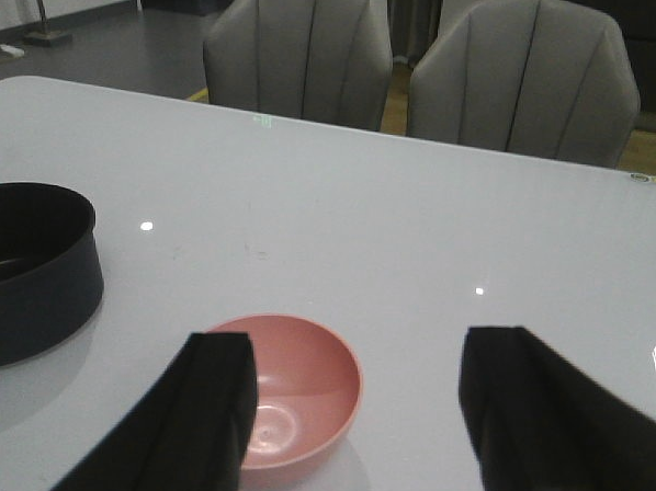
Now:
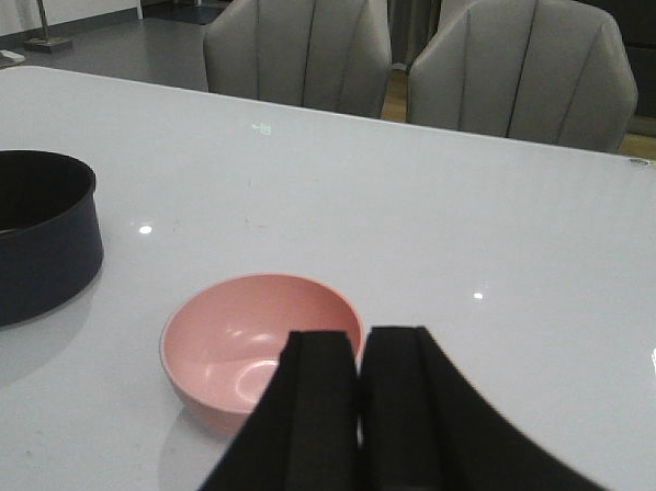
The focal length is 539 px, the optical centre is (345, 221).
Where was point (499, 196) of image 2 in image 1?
[499, 217]
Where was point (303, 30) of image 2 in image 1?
[303, 33]
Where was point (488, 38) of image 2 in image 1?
[490, 44]
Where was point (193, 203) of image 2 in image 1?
[193, 227]
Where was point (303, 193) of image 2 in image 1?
[303, 215]
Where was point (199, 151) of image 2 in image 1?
[198, 169]
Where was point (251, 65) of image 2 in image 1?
[251, 69]
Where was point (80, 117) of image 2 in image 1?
[79, 132]
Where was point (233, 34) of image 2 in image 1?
[232, 38]
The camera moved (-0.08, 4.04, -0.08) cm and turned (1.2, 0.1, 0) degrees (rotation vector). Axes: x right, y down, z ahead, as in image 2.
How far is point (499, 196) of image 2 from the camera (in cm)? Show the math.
In image 1: (499, 217)
Lens distortion: small
Corrected for the turn = (499, 217) rotated by (-1.2, -0.1, 0) degrees = (498, 228)
Shift in y = 228 − 196 = 32 px
Pixels from centre = 228 − 221 = 7 px
Depth = (focal length × move down − pixels from centre × move ahead) ÷ shift = (539 × 4.04 − 7 × (-0.08)) ÷ 32 = (2177.56 − (-0.56)) ÷ 32 = 2178.12 ÷ 32 = 68.1 cm
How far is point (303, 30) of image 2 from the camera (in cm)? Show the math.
In image 1: (303, 33)
Lens distortion: small
Corrected for the turn = (303, 33) rotated by (-1.2, -0.1, 0) degrees = (302, 46)
Shift in y = 46 − 30 = 16 px
Pixels from centre = 46 − 221 = -175 px
Depth = (focal length × move down − pixels from centre × move ahead) ÷ shift = (539 × 4.04 − (-175) × (-0.08)) ÷ 16 = (2177.56 − 14) ÷ 16 = 2163.56 ÷ 16 = 135.2 cm
